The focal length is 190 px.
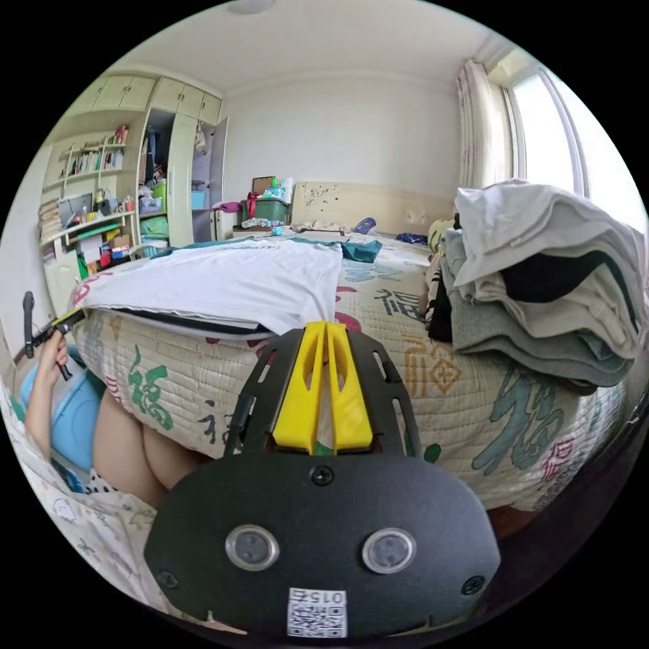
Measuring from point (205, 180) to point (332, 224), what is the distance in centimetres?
257.4

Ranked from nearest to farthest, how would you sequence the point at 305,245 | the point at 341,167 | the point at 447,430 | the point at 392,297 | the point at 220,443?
the point at 447,430 < the point at 220,443 < the point at 392,297 < the point at 305,245 < the point at 341,167

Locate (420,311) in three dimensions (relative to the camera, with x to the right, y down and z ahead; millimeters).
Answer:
(160, -30, 298)

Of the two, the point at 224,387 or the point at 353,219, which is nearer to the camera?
the point at 224,387

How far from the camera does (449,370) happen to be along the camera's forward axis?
7.71 inches

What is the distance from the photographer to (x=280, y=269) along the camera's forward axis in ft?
1.167

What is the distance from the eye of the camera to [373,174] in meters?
2.167

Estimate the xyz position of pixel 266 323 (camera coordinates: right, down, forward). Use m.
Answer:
(-0.063, -0.007, 0.204)

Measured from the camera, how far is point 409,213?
2.304 meters

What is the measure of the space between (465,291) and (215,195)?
3933 millimetres

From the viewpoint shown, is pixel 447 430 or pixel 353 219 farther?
pixel 353 219

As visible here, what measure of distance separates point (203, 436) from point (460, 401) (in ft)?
1.148

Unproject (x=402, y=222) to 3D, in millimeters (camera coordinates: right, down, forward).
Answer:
(1118, -1520, 2370)

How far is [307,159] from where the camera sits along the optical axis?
7.254ft

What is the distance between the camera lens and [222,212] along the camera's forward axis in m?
2.278

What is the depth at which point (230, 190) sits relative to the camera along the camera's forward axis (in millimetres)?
2553

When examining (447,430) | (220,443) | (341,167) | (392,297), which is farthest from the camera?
(341,167)

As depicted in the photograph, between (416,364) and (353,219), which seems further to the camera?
(353,219)

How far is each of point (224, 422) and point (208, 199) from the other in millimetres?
3977

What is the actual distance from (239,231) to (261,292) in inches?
100.46

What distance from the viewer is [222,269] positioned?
34.7cm

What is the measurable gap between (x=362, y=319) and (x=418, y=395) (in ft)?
0.408

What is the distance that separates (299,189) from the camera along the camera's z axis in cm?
242.7
